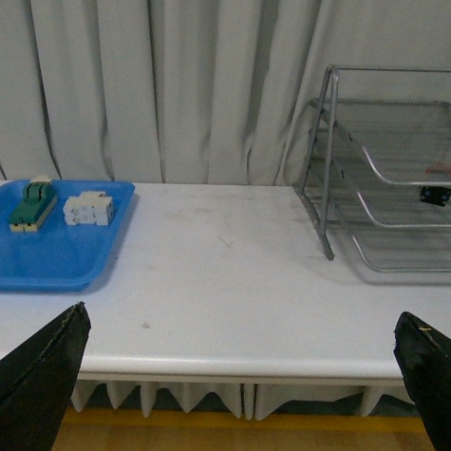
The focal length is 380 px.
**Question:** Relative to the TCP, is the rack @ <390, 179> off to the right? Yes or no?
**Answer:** Yes

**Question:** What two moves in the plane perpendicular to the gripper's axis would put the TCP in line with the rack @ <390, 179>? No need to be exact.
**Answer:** Right 22 centimetres / down 11 centimetres

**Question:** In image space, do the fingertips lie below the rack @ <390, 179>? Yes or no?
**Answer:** Yes

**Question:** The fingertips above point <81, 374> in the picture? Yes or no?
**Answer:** Yes

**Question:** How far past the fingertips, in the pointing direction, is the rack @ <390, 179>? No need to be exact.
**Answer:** ~34 centimetres

